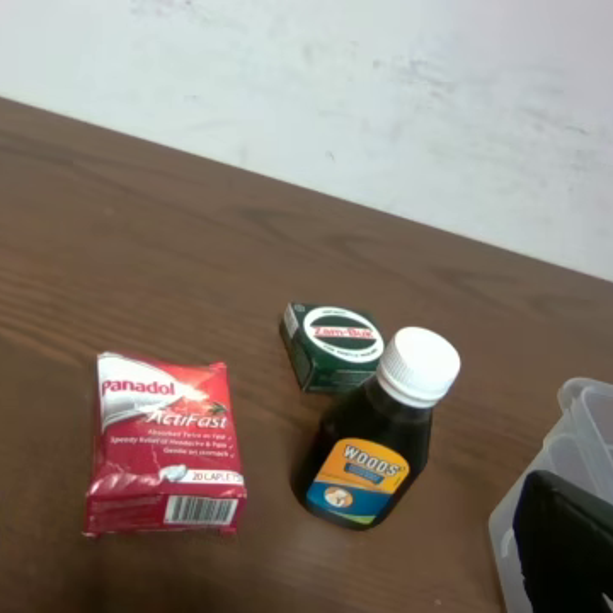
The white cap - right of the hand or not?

yes

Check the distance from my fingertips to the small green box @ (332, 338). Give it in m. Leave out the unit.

0.273

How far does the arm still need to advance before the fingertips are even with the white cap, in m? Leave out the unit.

0.120

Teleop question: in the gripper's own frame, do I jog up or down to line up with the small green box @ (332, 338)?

down

